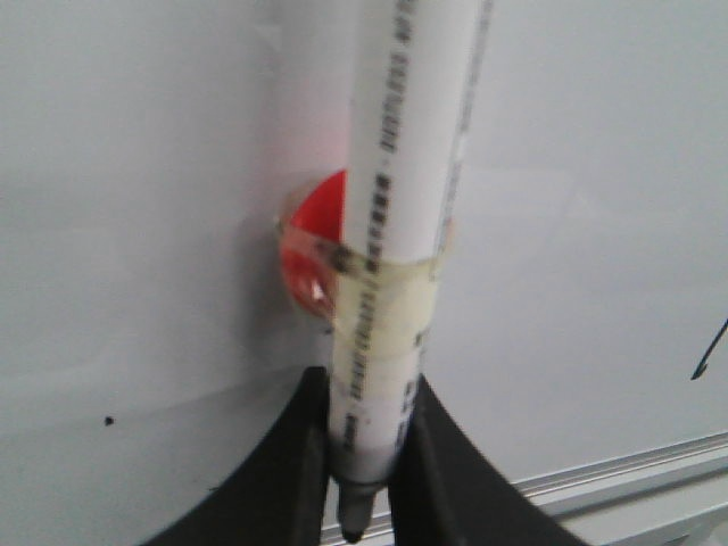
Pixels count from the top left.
Q1. How far off is the red disc at x=308, y=245 from the marker at x=399, y=228? Round it. Write numbers in words.
A1. one inch

Q2. Quick one: the red disc at x=308, y=245 nearer the lens than the point at x=685, y=188? Write 1 for yes and 0 for no.
A2. 1

Q3. Distance of the point at x=146, y=21 relative to the point at x=481, y=485? Round it. Write numbers in words.
A3. three inches

Q4. What's the camera's distance to the marker at x=399, y=228? Round it. Write numbers in words.
A4. three inches

Q5. The point at x=146, y=21 and the point at x=217, y=456: which of them is farther from the lens?
A5. the point at x=217, y=456

Q6. what is distance of the point at x=364, y=263 to the camera
Round it. Write numbers in words.
A6. three inches

Q7. From where this photo was taken, how far away is the point at x=692, y=349? Round it. Write numbers in words.
A7. seven inches

